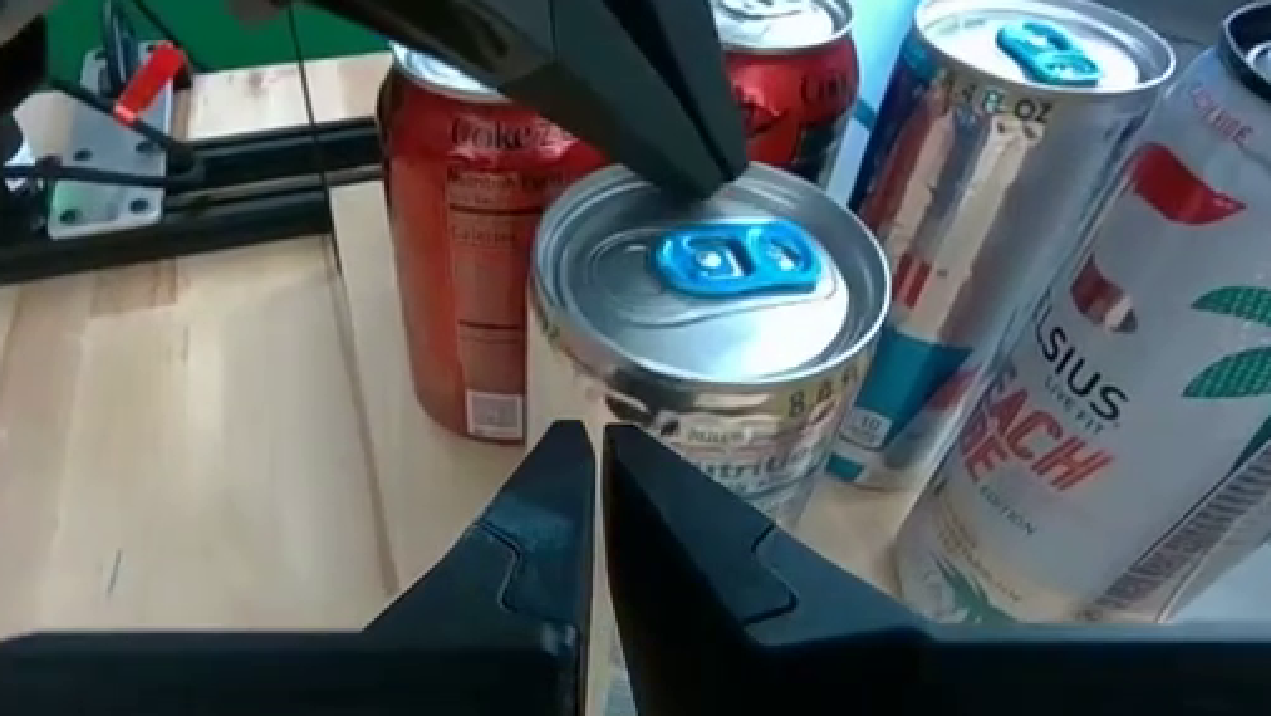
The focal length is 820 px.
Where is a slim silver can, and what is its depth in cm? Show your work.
Location: (704, 302)
Opposite edges: (536, 240), (861, 381)
Size in the image = sqrt((861 - 536)**2 + (381 - 240)**2) = 354 px
True size ~ 5.1 cm
Distance = focal length * true size / size in the image = 820 * 5.1 / 354 = 11.8 cm
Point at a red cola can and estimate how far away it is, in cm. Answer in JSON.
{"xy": [782, 18], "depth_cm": 20.7}
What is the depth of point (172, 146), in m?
0.41
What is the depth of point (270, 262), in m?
0.39
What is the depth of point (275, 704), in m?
0.03
